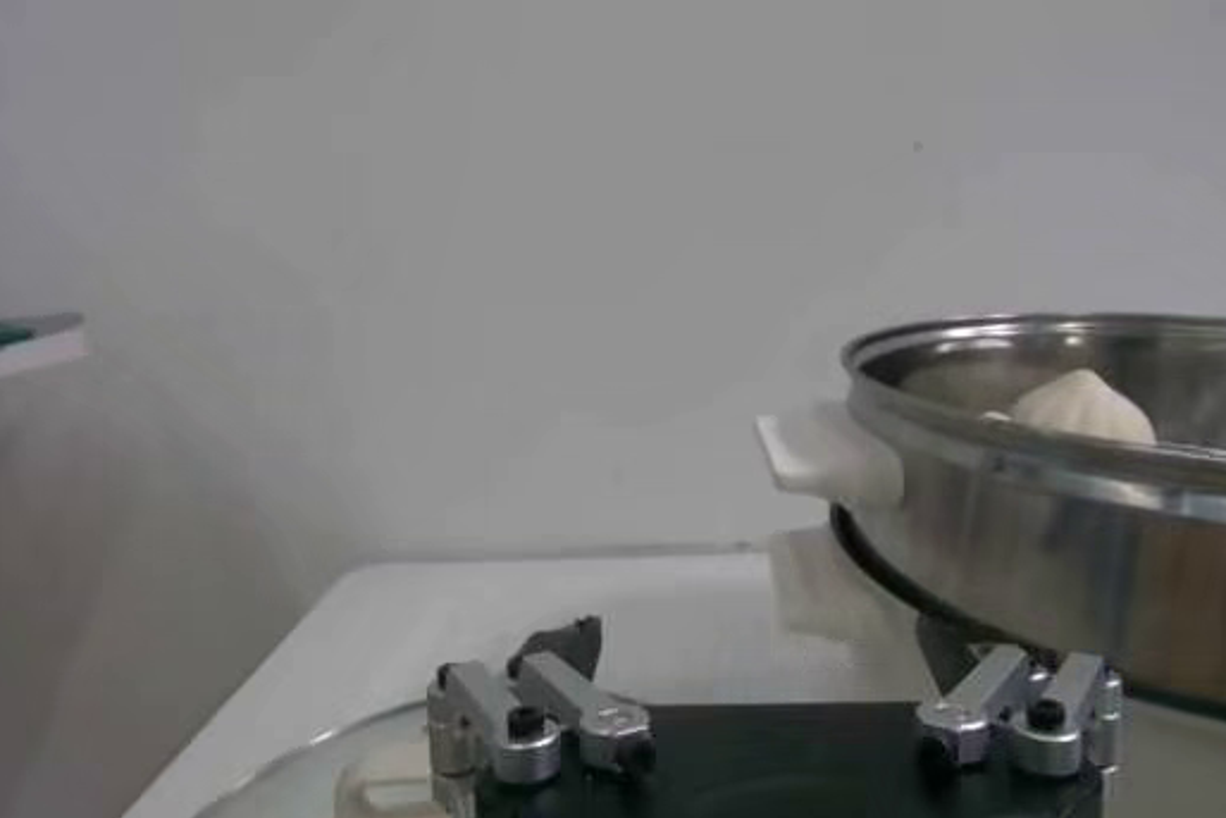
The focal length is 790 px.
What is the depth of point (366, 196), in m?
0.577
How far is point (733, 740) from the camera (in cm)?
16.4
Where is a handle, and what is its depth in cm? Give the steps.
Pixel: (833, 461)
Endpoints: (766, 454), (895, 454)
Span in the image = 895 - 766 = 129 px
Actual span ≈ 4.8 cm
Distance = focal length * actual span / span in the image = 790 * 4.8 / 129 = 29.4 cm
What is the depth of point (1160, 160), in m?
0.597
